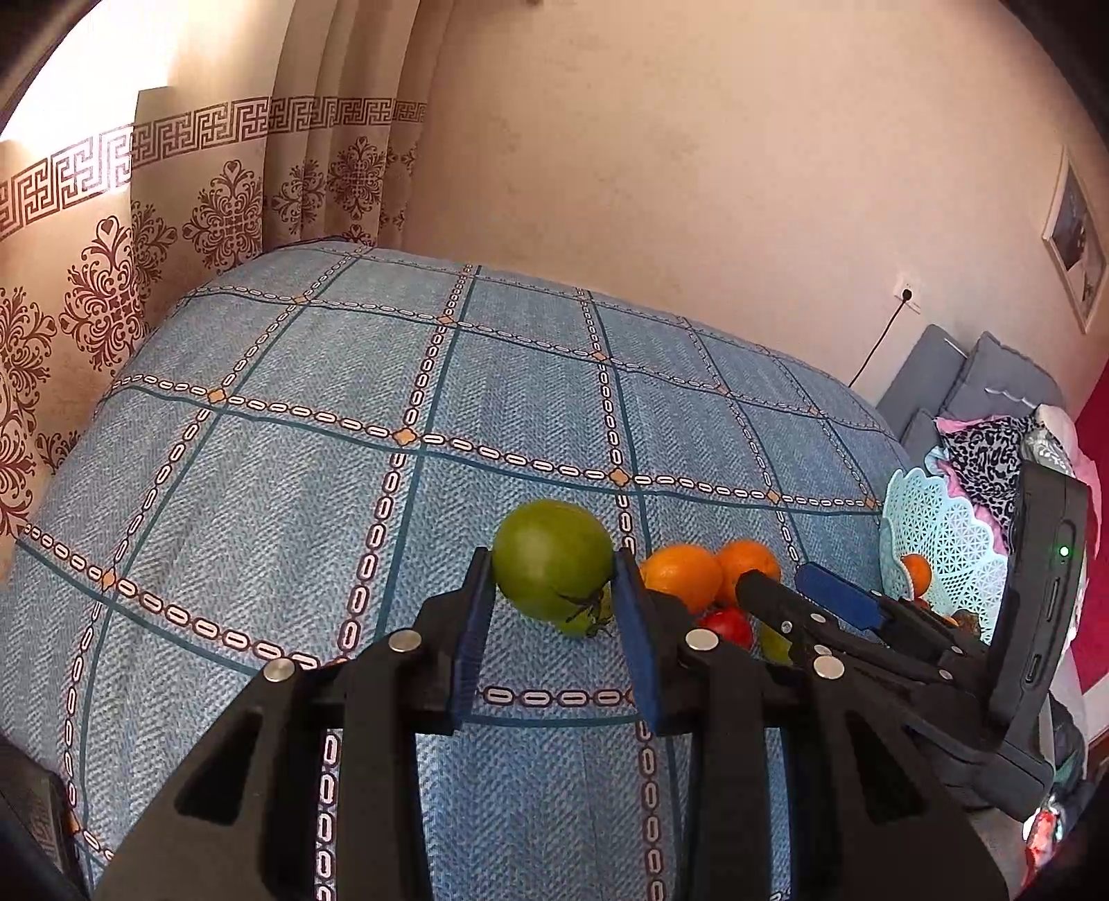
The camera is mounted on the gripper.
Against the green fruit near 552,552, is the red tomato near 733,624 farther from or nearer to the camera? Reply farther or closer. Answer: Farther
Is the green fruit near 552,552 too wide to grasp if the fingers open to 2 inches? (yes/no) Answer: No
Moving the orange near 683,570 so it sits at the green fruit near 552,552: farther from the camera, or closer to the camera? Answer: Closer
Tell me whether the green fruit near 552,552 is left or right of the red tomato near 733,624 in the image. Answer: Left
